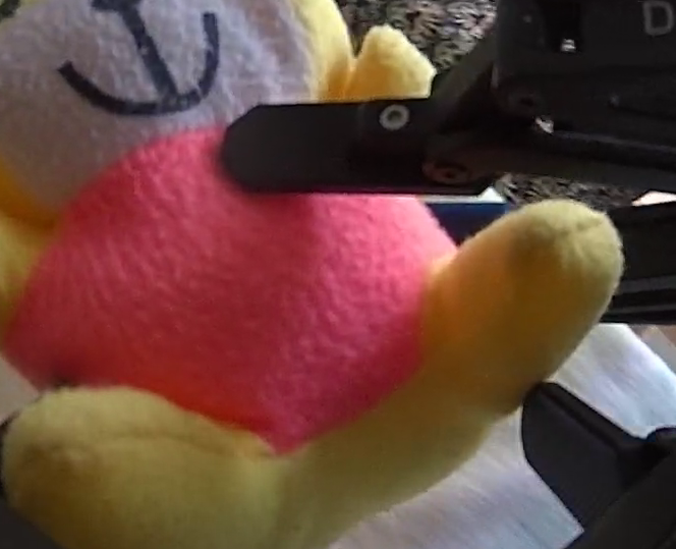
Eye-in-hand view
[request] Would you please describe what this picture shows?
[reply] A yellow plush toy with a pink front and a pale muzzle with a dark stitched mouth lies on a whitish surface, with black gripper fingers around it.
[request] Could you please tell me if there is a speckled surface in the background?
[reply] Yes, a speckled surface is partly visible near the top of the photo.
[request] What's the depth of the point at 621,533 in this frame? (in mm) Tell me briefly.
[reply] The distance between the lens and the point at 621,533 is 76mm.
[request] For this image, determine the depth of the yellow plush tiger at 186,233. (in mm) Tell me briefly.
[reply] From the viewpoint of this photo, the yellow plush tiger at 186,233 is 133mm away.
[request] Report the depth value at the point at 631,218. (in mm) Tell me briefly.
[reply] From the lens, the point at 631,218 is about 169mm away.
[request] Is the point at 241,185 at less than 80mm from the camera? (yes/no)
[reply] no
